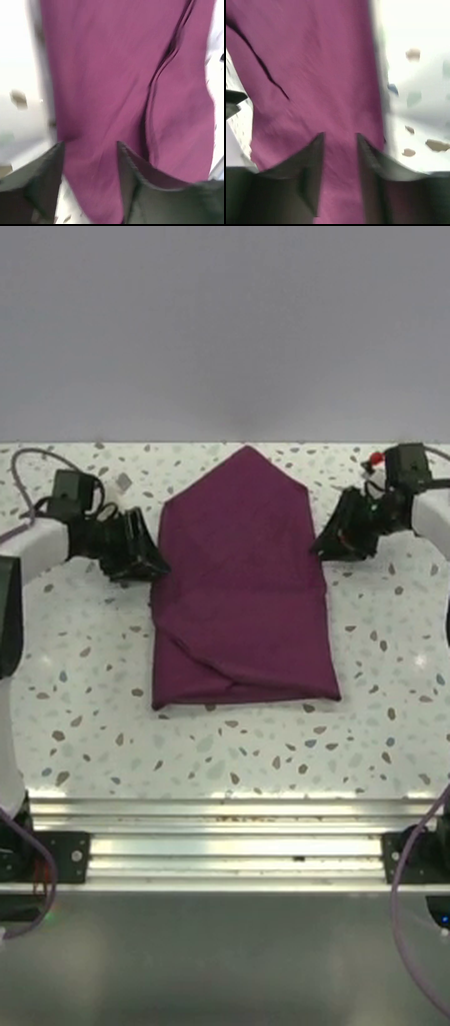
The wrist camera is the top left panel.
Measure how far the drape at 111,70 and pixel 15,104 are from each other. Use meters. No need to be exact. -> 0.09 m
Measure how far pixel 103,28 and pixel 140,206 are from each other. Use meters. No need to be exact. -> 0.14 m
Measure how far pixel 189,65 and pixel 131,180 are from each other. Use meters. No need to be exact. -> 0.25 m
